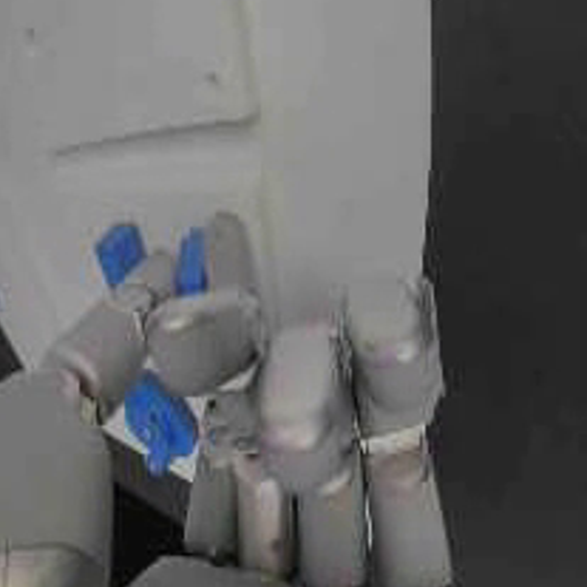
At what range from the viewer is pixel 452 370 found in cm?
14.4

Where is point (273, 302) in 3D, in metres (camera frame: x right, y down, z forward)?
(-0.007, 0.002, 0.147)

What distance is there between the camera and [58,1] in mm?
106

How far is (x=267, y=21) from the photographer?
3.97 inches

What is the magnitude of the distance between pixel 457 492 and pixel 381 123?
14.4 centimetres

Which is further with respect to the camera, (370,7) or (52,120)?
(52,120)

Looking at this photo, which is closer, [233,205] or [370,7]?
[370,7]

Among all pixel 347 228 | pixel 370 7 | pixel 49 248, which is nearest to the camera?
pixel 370 7

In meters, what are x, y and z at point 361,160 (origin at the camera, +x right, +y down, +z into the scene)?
(0.021, -0.031, 0.114)

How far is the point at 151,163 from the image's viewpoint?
0.142 m

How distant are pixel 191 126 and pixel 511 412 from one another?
0.479 feet

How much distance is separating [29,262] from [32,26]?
144 millimetres

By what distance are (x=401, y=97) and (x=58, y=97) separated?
0.127 metres

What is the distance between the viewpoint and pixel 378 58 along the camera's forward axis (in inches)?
3.83

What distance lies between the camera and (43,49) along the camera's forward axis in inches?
4.72

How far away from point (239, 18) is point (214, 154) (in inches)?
1.63

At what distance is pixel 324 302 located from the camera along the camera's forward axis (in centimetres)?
14.5

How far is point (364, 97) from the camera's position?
0.342 feet

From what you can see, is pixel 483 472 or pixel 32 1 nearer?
pixel 32 1

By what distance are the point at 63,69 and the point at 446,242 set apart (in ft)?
0.475

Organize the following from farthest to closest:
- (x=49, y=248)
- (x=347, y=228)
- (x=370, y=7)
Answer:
(x=49, y=248), (x=347, y=228), (x=370, y=7)

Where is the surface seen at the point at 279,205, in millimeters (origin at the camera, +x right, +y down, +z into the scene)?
(-4, -24, 132)

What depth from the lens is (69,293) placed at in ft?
0.709
